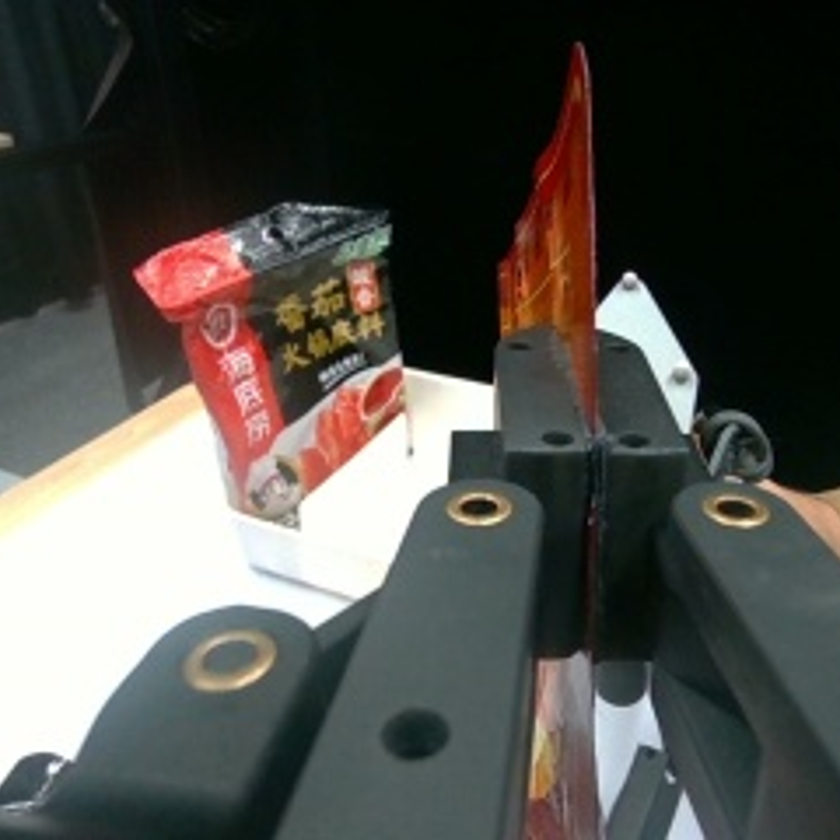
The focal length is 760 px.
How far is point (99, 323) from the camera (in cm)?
243.1
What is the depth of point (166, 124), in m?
1.299
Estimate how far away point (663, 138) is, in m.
0.866
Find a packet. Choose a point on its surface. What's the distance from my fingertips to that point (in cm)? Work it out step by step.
Where the fingertips would meet: pixel (547, 387), depth: about 10.8 cm
Packet: pixel (271, 288), depth: about 42.9 cm
Ahead = object depth - fingertip depth = 42.9 - 10.8 = 32.1 cm
Right of the fingertips: about -14.2 cm
Down from the fingertips: about -7.0 cm
Total distance = sqrt(ahead^2 + right^2 + down^2) = sqrt(32.1^2 + (-14.2)^2 + (-7.0)^2) = 35.8 cm
